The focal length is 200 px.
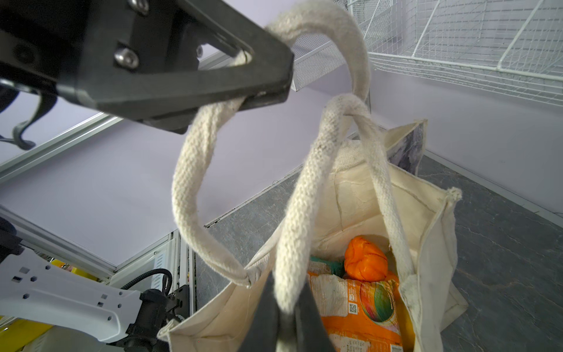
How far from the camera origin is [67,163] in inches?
19.03

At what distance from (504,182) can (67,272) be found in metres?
0.826

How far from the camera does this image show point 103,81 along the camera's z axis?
7.4cm

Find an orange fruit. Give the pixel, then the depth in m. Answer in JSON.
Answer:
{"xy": [364, 258], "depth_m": 0.318}

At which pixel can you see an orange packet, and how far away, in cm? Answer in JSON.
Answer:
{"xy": [365, 307], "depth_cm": 27.4}

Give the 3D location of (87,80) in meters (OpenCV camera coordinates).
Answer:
(-0.074, -0.031, 0.074)

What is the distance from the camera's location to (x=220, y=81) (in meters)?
0.078

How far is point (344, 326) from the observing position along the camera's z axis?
26.5 cm

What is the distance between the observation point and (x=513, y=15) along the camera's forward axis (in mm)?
302

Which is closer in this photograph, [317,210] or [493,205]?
[317,210]

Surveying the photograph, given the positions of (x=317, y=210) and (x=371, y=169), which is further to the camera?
(x=371, y=169)

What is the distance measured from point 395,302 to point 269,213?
15.03 inches

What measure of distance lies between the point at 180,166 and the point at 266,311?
0.063 metres

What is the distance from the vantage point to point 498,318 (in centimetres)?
30.1

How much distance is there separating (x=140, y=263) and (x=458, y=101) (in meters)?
0.987

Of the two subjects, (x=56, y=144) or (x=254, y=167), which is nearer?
(x=56, y=144)

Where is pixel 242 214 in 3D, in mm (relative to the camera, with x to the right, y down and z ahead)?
(-137, 136, 643)

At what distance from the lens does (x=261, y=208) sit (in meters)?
0.631

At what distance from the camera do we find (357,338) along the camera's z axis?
0.838ft
